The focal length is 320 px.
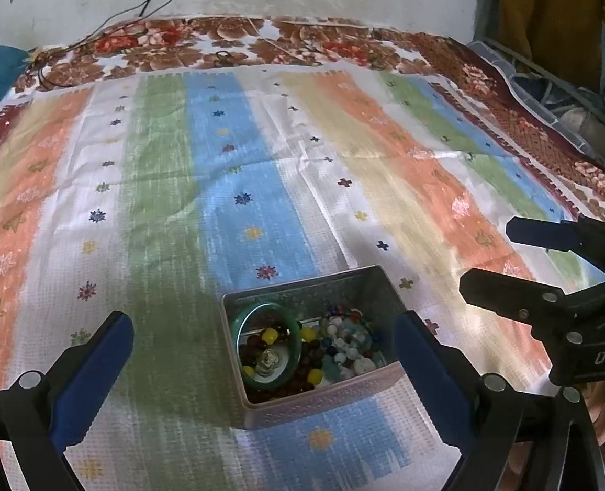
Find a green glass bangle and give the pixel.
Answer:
[268,351]

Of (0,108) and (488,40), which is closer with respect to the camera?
(0,108)

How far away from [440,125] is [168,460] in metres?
0.781

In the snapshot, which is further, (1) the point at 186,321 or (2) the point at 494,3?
(2) the point at 494,3

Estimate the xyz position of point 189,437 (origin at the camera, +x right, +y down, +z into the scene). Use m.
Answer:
(-0.082, 0.150, 0.205)

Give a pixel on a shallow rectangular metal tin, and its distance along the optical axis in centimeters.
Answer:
[311, 396], 19.3 centimeters

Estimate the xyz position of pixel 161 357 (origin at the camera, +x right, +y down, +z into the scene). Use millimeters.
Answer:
(-118, 98, 245)

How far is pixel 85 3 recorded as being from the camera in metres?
0.592

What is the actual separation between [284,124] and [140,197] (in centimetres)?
28.2

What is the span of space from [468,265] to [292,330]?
0.841 feet

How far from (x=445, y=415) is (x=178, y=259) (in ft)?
0.999

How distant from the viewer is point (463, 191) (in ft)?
1.630

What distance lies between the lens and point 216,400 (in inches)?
9.19

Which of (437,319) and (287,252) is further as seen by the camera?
(287,252)

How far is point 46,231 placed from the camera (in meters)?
0.303

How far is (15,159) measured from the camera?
14.81 inches

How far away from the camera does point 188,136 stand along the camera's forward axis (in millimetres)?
478

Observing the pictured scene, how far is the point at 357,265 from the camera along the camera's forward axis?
35.9cm

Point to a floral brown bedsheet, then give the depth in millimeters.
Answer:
(282, 38), 810 millimeters

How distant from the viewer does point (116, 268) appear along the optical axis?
29.5 centimetres
